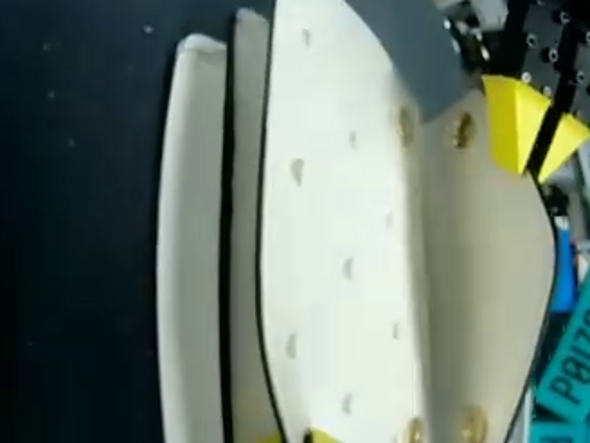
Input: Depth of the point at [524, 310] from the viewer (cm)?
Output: 13.9
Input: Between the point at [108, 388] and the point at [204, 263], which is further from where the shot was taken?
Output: point at [204, 263]
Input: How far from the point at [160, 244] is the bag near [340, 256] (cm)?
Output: 6.1
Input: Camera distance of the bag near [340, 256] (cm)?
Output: 12.5
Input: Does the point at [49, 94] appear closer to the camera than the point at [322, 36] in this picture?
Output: yes
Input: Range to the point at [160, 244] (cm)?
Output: 12.5
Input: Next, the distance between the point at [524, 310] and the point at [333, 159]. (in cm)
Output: 10.2
